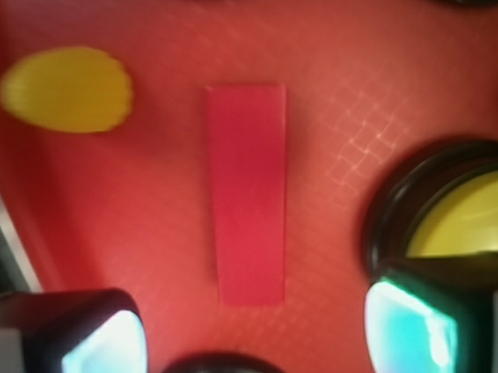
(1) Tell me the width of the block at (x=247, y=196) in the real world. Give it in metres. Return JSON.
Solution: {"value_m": 0.027}
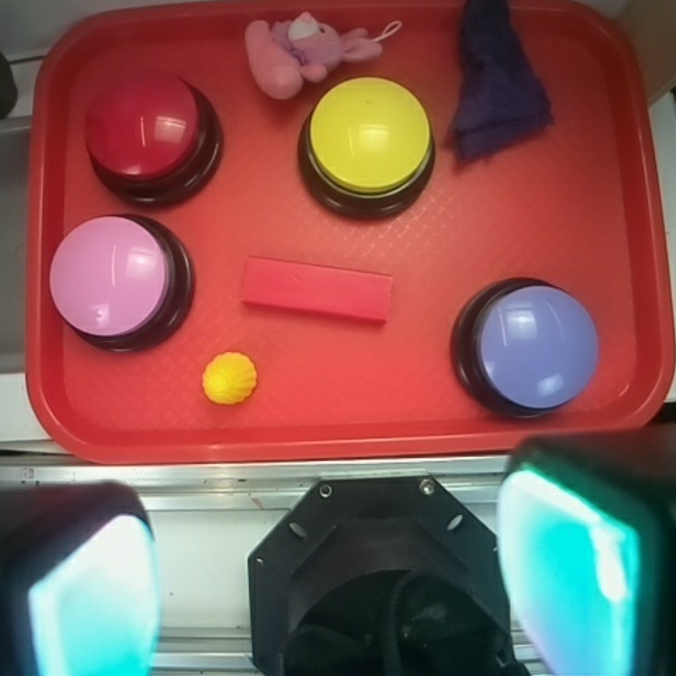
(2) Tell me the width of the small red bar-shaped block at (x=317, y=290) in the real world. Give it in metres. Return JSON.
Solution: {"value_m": 0.028}
